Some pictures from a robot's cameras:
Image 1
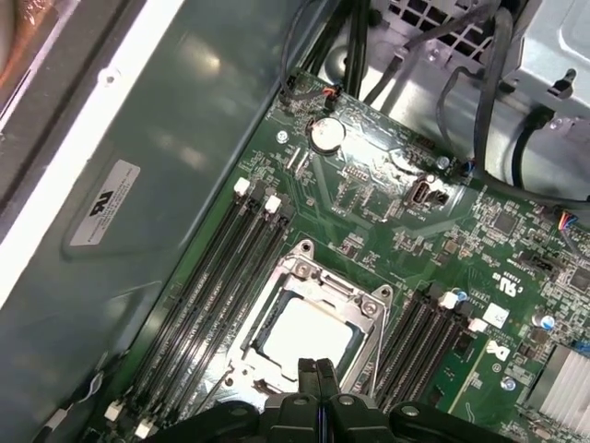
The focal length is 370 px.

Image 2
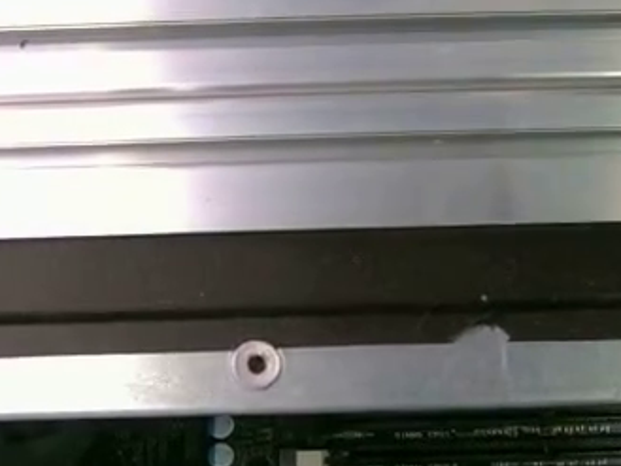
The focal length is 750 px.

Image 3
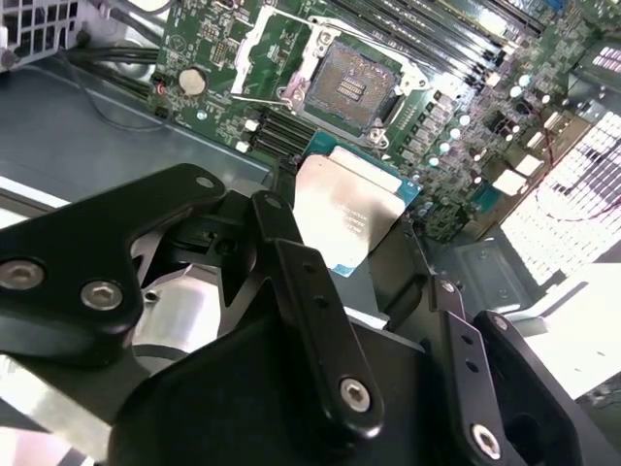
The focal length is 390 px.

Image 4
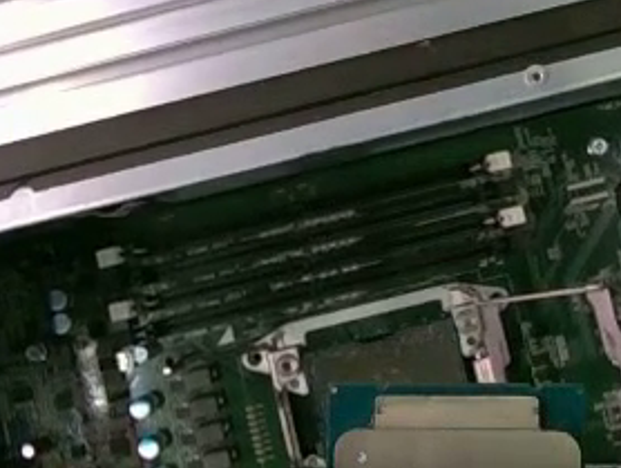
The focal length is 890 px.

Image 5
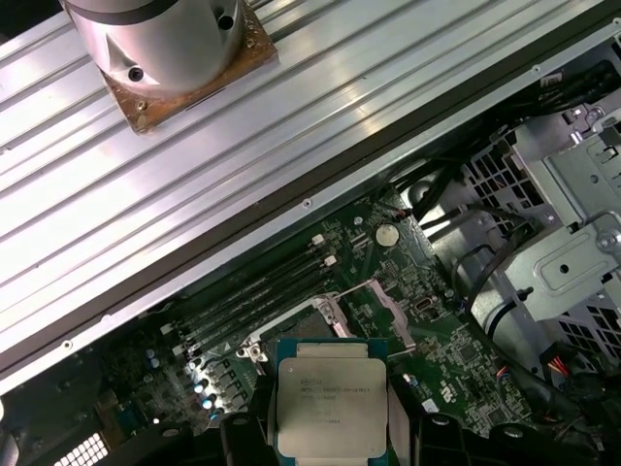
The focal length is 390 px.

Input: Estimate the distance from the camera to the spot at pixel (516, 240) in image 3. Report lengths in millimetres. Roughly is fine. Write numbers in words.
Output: three hundred three millimetres
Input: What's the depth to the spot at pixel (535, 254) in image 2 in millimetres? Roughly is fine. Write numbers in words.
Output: seventy-four millimetres
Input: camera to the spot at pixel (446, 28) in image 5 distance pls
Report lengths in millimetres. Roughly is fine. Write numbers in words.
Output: three hundred seventy-seven millimetres
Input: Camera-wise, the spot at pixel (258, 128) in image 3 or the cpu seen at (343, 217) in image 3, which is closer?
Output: the cpu seen at (343, 217) in image 3
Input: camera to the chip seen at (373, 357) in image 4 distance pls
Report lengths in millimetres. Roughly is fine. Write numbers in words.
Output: three hundred thirty-seven millimetres
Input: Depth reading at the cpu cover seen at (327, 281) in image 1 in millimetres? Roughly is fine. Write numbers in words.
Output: two hundred seventeen millimetres
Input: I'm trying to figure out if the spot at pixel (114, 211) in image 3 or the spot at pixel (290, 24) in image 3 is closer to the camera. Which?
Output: the spot at pixel (114, 211) in image 3
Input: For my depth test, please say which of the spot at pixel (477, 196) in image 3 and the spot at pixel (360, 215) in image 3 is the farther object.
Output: the spot at pixel (477, 196) in image 3
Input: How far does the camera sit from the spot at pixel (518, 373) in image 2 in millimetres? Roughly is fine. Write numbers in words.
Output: seventy-three millimetres
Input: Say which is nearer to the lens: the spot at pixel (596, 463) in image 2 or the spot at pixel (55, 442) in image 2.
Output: the spot at pixel (55, 442) in image 2
